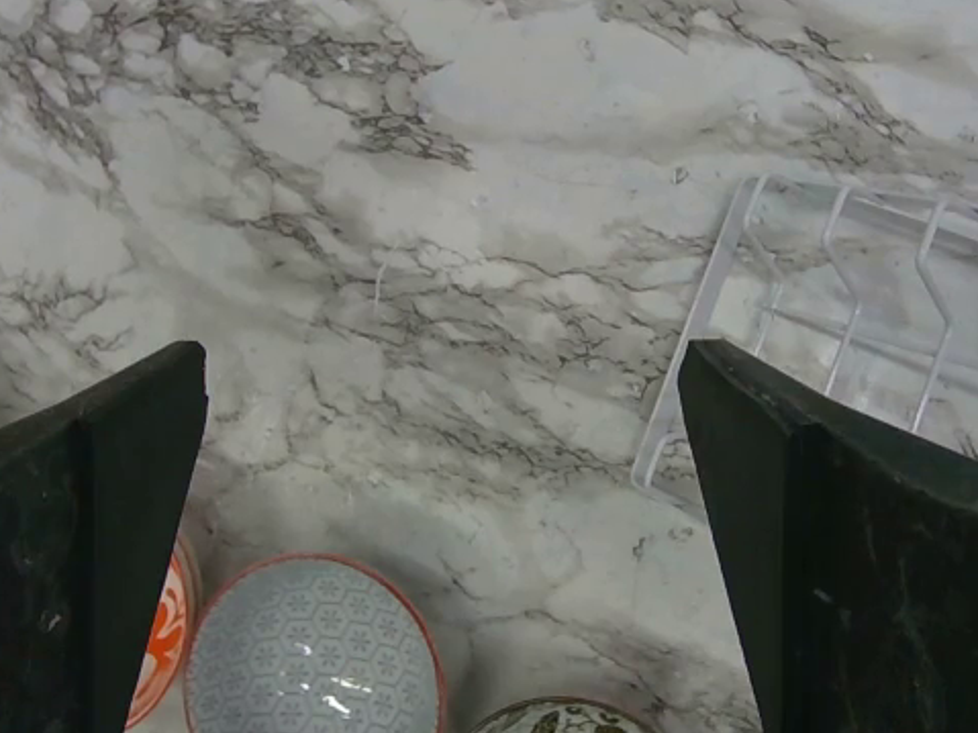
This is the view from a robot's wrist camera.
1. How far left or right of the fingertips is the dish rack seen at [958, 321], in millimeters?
right by 226 mm
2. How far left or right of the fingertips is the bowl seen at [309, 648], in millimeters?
left by 70 mm
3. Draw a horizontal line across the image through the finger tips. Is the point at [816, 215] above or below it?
above
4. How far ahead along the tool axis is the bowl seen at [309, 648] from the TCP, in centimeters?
1.3 cm
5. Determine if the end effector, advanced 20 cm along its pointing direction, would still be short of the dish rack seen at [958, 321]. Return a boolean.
false
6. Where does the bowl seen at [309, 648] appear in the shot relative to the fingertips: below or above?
below
